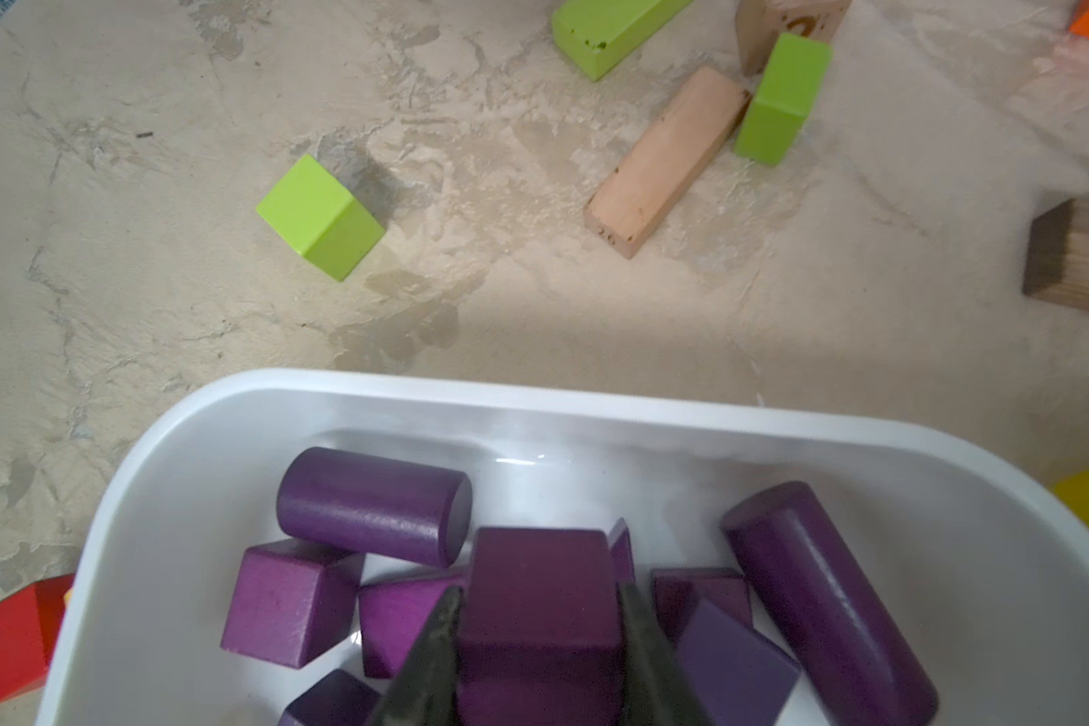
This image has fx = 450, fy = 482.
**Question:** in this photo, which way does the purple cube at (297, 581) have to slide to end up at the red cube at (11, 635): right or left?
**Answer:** left

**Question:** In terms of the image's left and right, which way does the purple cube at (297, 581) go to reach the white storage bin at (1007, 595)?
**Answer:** right

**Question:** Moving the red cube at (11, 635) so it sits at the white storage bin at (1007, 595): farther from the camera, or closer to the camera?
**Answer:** closer

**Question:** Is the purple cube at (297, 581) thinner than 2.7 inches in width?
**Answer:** Yes

